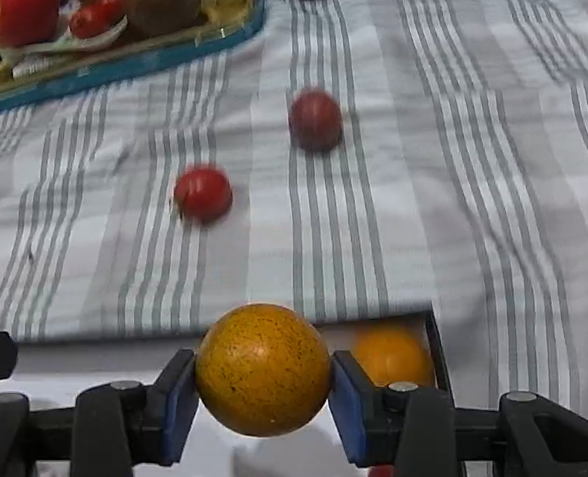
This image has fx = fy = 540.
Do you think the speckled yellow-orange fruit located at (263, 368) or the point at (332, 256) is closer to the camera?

the speckled yellow-orange fruit located at (263, 368)

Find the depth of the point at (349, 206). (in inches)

about 12.1 in

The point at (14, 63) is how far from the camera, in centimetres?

about 44.1 cm

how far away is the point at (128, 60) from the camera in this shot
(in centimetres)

about 42.9 cm

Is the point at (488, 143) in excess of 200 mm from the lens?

yes

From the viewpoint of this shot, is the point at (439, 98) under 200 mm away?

no

